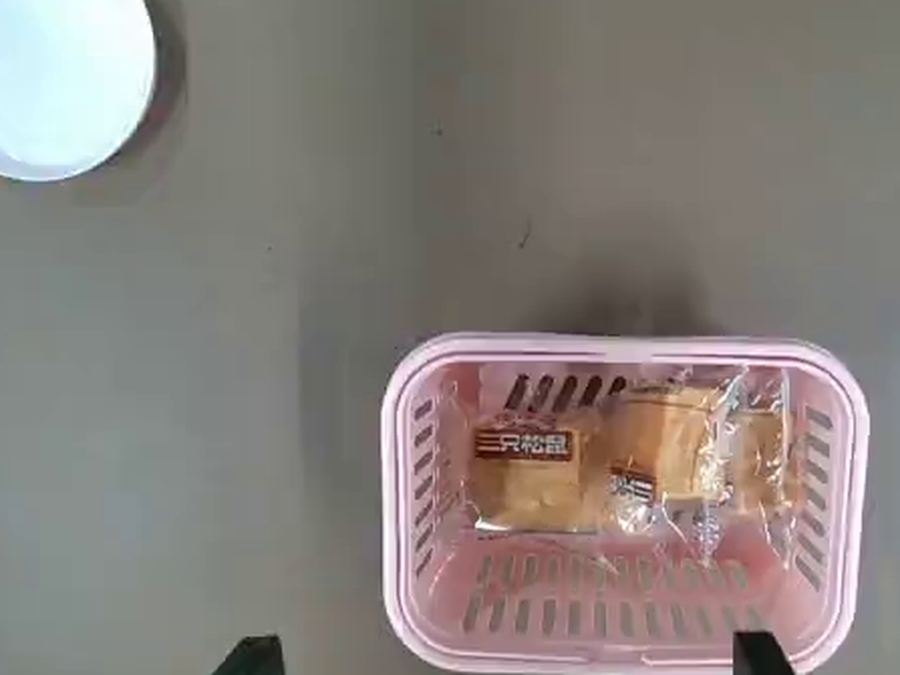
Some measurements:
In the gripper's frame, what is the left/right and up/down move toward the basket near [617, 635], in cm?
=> 4.4 cm to the right, 15.3 cm down
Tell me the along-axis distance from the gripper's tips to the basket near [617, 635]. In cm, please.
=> Approximately 31.9 cm
